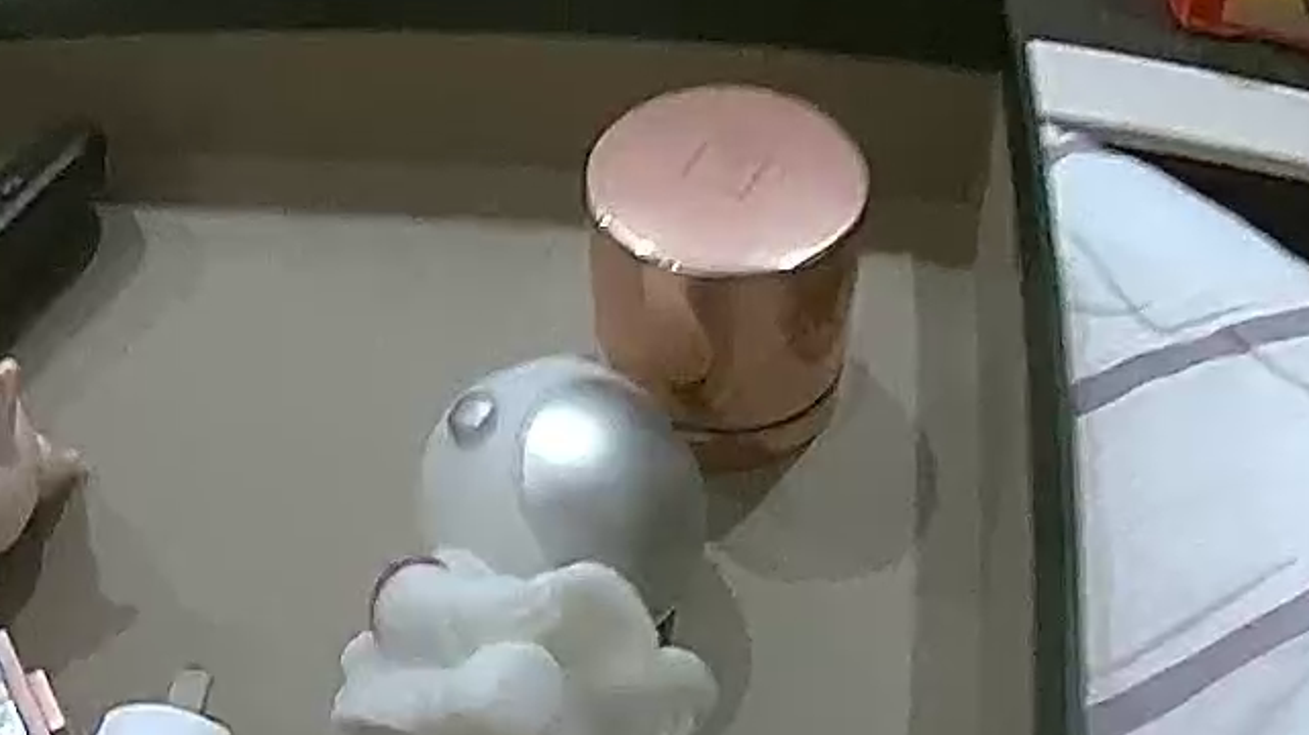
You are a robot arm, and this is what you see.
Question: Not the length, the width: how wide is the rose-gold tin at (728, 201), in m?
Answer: 0.041

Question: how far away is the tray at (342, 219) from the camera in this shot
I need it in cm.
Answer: 27.1

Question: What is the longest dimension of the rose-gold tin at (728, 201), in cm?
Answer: 6.7

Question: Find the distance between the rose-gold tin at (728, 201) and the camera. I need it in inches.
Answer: 7.6

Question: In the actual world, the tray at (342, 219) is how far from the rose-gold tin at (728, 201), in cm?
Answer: 10.9

